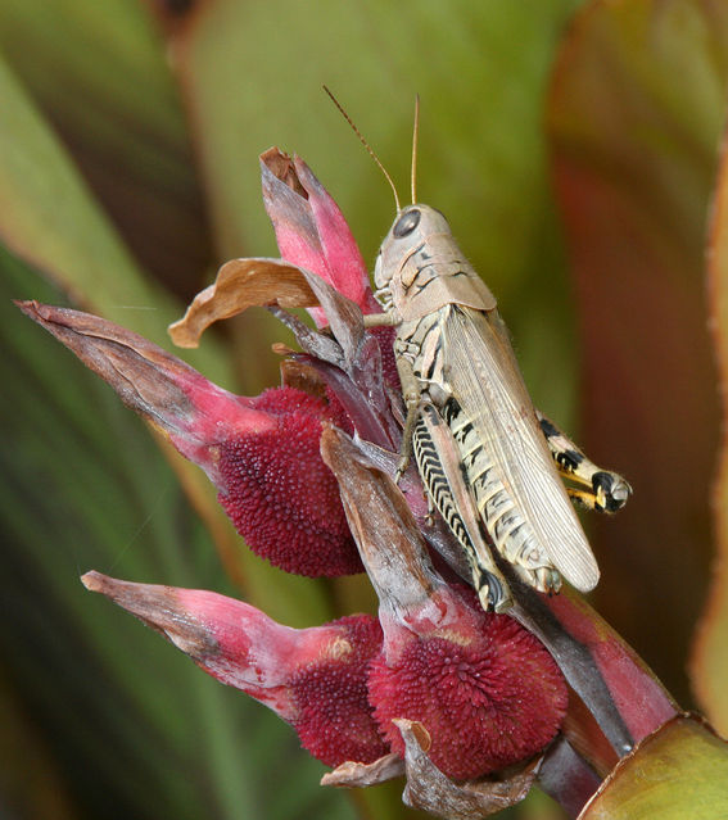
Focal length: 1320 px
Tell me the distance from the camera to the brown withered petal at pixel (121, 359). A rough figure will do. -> 11 cm.
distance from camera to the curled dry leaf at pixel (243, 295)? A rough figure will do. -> 12 cm.
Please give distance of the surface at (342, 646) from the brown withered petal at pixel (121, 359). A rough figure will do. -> 3 cm.
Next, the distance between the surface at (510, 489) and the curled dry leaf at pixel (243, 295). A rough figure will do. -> 3 cm.
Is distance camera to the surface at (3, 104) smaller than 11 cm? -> No.
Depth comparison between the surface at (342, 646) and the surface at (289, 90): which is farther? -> The surface at (289, 90).
